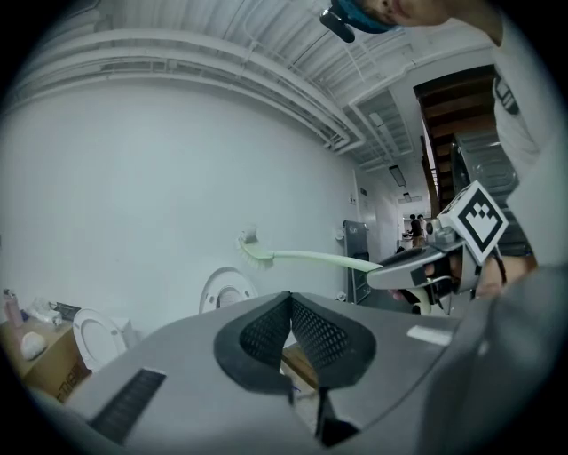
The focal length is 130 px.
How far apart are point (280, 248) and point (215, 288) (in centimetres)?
62.1

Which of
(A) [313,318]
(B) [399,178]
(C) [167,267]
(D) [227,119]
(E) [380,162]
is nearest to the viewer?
(A) [313,318]

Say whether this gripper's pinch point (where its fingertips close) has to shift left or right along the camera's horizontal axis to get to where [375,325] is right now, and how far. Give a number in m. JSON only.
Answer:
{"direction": "right", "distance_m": 0.037}

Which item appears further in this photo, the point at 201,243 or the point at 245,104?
the point at 245,104

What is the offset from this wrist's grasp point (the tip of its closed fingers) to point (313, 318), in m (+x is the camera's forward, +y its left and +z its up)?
(-0.032, -0.011, -0.008)

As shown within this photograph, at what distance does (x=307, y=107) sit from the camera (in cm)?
113.9

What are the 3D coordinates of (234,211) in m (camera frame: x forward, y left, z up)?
(0.984, 0.386, 0.119)

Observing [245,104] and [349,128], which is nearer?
[245,104]

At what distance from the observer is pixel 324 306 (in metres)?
0.085

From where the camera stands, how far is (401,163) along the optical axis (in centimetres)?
221.2

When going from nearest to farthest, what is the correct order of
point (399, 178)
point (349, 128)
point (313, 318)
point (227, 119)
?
point (313, 318), point (227, 119), point (349, 128), point (399, 178)

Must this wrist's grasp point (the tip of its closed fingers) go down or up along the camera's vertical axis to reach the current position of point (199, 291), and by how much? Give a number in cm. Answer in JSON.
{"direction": "down", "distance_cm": 34.8}

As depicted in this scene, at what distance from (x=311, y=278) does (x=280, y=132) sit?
1654 mm

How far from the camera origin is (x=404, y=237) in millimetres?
3943

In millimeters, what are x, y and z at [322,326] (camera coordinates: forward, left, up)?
(68, -22, -60)

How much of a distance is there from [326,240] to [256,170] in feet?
3.630

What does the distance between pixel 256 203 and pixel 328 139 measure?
1447mm

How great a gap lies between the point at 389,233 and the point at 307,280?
3.490 metres

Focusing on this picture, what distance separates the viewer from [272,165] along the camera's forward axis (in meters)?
1.219

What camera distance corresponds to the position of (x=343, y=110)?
130.4 cm

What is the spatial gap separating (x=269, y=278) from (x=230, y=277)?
362 mm

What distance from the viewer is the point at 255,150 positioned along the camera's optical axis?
112.8 cm

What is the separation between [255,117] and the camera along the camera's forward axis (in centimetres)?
115.1

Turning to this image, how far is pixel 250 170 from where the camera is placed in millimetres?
1088

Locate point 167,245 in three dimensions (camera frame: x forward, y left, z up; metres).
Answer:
(0.701, 0.765, -0.125)

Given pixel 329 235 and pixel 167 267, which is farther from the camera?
pixel 329 235

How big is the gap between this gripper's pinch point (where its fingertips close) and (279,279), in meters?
1.131
